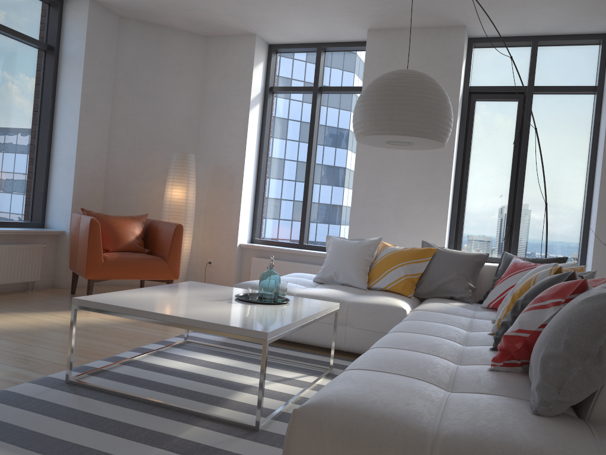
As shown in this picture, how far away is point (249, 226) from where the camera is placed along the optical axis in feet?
20.6

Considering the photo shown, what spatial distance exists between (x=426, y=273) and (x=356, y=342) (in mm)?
904

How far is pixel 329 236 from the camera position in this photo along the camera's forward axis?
15.5ft

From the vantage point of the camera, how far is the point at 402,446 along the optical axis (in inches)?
54.9

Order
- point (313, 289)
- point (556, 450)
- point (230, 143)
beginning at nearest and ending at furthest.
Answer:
point (556, 450)
point (313, 289)
point (230, 143)

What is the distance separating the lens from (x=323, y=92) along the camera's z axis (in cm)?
616

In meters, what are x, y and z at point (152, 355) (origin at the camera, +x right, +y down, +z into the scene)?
(-0.95, 0.80, 3.30)

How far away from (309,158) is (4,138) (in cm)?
315

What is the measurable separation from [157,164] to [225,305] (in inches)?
143

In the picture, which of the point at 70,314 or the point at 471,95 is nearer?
the point at 70,314

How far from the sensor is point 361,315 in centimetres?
363

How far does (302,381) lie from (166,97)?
417 cm

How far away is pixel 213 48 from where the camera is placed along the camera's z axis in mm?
6192

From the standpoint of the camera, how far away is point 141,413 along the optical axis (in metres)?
2.36

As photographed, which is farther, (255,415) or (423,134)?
(423,134)

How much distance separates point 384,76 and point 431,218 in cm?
250

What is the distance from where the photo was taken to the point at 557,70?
532 centimetres

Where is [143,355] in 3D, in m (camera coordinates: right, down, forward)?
(-0.98, 0.79, 3.22)

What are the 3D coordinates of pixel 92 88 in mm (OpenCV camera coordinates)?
(-2222, -1462, 5543)

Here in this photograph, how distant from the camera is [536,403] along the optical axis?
159 cm

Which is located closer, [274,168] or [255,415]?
[255,415]

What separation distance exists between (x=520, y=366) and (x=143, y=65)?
529 cm

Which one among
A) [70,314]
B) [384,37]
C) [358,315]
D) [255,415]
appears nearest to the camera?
[255,415]
